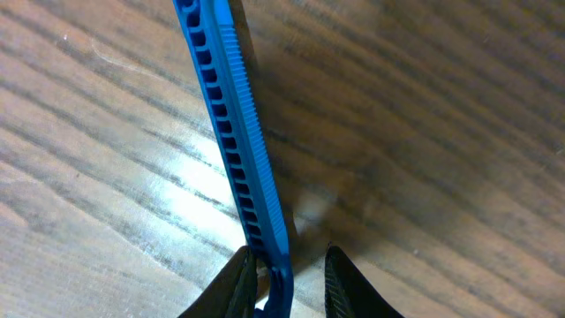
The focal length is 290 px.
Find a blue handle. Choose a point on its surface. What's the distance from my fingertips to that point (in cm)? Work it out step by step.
Where the fingertips would meet: pixel (281, 261), depth ≈ 9.5 cm
Blue handle: pixel (205, 14), depth ≈ 6.7 cm
Ahead = object depth − fingertip depth = 6.7 − 9.5 = -2.8 cm
Right of the fingertips ≈ -1.8 cm
Down from the fingertips ≈ -6.8 cm
Total distance = √(ahead² + right² + down²) = √((-2.8)² + (-1.8)² + (-6.8)²) = 7.6 cm
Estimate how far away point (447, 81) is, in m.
0.078
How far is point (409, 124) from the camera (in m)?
0.082
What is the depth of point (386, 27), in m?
0.074
